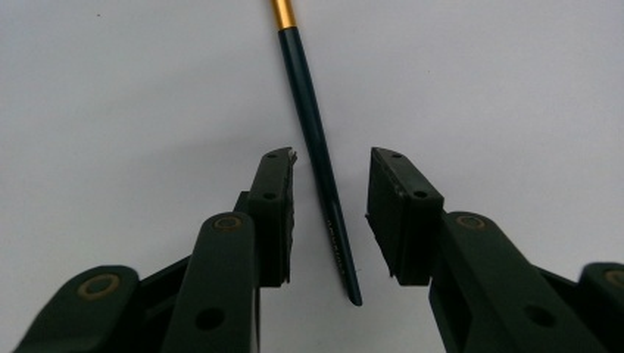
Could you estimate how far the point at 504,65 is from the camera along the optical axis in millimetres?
128

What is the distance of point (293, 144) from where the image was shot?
0.125 m

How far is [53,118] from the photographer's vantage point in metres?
0.115

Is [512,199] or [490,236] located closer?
[490,236]

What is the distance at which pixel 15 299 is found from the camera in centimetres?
12.3

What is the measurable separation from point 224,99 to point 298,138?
31 millimetres

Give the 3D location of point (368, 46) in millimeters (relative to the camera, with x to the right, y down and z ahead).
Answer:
(22, -50, 122)

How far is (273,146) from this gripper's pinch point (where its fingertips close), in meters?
0.027

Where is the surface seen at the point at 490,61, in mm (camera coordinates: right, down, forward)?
(72, -47, 127)

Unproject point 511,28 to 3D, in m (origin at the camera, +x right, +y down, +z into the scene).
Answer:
(0.079, -0.059, 0.126)

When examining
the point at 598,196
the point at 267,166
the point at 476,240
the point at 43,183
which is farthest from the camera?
the point at 598,196

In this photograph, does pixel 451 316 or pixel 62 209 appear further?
pixel 62 209

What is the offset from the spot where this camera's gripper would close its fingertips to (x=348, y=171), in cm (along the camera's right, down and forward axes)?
(1.0, 0.2, 2.1)

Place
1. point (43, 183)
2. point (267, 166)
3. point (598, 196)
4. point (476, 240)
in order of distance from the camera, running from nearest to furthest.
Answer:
point (476, 240) < point (267, 166) < point (43, 183) < point (598, 196)

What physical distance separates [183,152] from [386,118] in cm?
8.0

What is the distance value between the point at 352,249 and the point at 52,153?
0.120 metres

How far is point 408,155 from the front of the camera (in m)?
0.130

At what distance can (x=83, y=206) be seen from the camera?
4.74 inches

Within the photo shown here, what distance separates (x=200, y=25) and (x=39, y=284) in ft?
0.384

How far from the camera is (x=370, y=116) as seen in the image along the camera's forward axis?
0.414 feet

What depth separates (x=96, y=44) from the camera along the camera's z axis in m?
0.113

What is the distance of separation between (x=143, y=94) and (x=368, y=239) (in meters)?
0.104

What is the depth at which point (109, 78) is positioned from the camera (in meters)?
0.115

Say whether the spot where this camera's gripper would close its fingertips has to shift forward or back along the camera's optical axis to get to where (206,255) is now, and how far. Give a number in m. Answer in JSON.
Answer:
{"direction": "back", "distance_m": 0.046}

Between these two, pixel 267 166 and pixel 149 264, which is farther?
pixel 149 264

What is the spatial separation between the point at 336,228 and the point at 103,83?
102 mm

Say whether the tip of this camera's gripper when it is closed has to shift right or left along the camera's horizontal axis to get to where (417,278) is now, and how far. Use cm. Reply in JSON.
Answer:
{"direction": "right", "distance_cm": 2.2}
